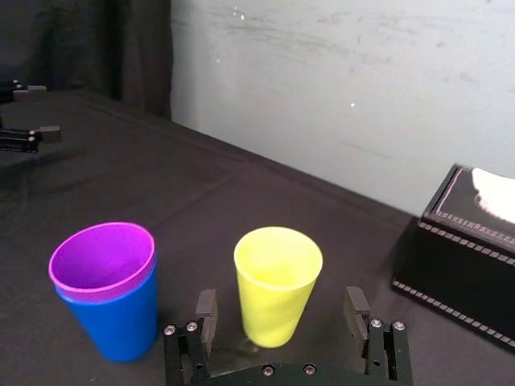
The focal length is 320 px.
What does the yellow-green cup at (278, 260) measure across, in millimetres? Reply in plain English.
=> The physical width of the yellow-green cup at (278, 260) comes out to 55 mm.
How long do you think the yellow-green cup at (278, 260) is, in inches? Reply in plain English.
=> A ruler laid along the yellow-green cup at (278, 260) would read about 4 in.
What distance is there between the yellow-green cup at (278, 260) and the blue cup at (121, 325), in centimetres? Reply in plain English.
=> As the crow flies, the yellow-green cup at (278, 260) to the blue cup at (121, 325) is 13 cm.
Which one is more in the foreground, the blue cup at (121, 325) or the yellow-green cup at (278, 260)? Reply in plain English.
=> Comparing how far the blue cup at (121, 325) and the yellow-green cup at (278, 260) are from the camera, the nearer is the blue cup.
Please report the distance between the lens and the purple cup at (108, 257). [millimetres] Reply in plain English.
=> The range from the camera to the purple cup at (108, 257) is 240 mm.
